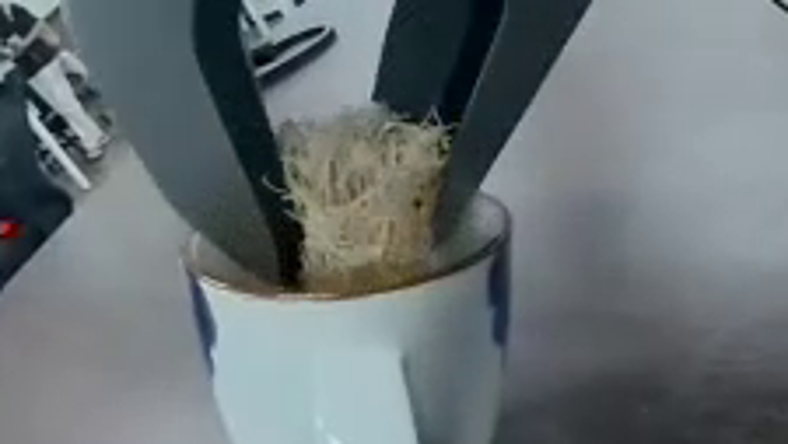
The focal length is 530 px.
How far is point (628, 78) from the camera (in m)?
0.303
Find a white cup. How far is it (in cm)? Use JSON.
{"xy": [362, 386], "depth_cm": 8.9}
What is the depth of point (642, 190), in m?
0.228
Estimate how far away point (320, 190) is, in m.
0.119
